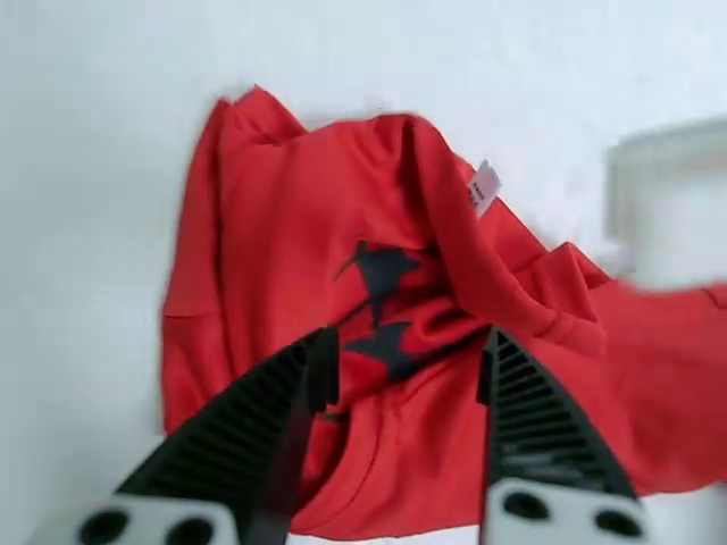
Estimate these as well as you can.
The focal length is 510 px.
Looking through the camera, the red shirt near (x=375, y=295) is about 9 inches away.
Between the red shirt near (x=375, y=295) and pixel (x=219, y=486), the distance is 6 inches.
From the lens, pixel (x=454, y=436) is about 9 inches away.
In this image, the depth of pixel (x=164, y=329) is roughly 10 inches.
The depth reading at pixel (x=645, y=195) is 9 inches.
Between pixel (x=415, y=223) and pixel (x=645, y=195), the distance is 4 inches.
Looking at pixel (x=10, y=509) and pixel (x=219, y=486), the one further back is pixel (x=10, y=509).
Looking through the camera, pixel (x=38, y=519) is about 10 inches away.
